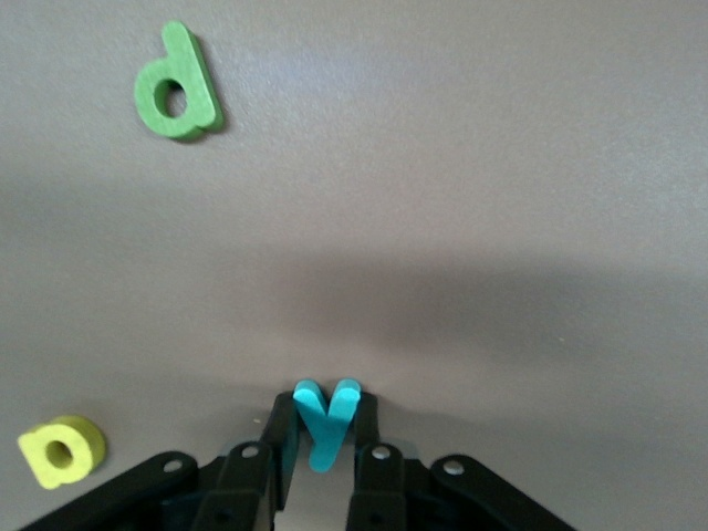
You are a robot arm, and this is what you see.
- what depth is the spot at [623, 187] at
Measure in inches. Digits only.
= 5.6
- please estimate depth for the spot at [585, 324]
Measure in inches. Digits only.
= 5.9
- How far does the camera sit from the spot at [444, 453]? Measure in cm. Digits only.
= 16.0
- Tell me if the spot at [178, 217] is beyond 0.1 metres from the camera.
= Yes
